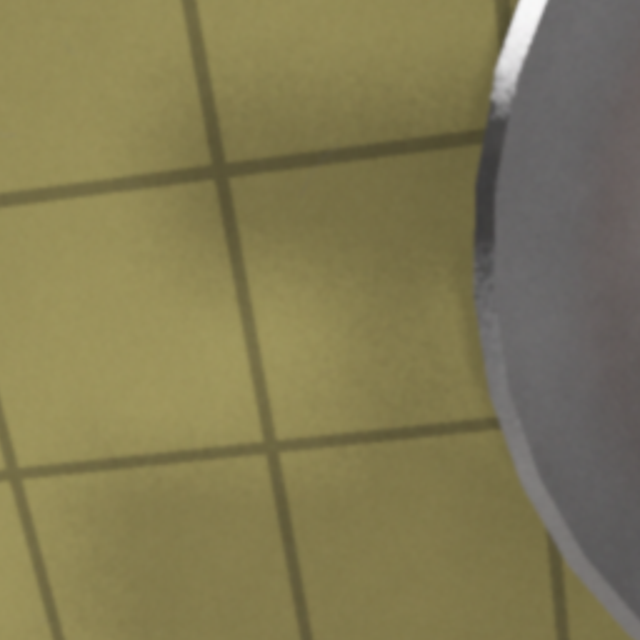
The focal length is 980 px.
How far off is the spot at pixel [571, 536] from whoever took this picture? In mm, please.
approx. 152mm

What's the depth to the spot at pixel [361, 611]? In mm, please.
approx. 205mm

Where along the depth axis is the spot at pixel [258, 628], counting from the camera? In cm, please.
approx. 20.9cm

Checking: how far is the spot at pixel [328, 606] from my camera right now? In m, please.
approx. 0.206m

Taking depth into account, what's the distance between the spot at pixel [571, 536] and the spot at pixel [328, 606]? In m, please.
approx. 0.071m

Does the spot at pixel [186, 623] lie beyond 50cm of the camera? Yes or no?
no

